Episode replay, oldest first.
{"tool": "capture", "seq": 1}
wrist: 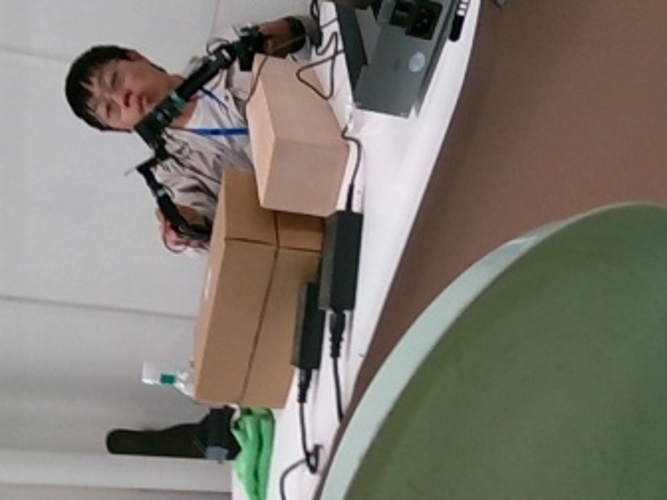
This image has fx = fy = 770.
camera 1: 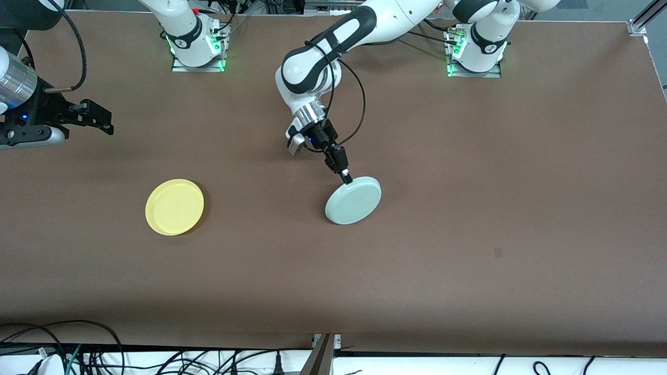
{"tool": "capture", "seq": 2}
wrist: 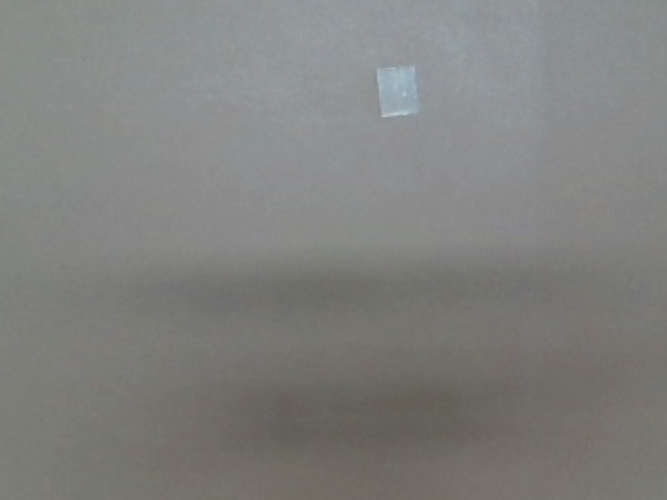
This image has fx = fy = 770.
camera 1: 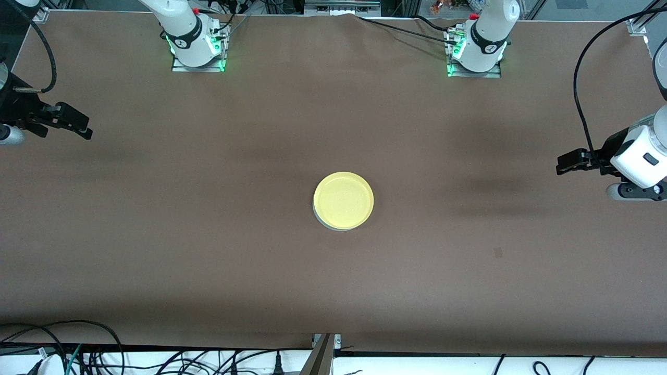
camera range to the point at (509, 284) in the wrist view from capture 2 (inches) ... 19.9
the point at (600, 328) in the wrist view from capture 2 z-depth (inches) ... 19.9
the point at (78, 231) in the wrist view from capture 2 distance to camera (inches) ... 20.4
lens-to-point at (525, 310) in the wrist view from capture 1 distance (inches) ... 7.0
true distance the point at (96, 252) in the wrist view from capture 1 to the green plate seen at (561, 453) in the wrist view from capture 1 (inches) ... 97.1
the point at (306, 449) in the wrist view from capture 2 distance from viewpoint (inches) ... 20.8
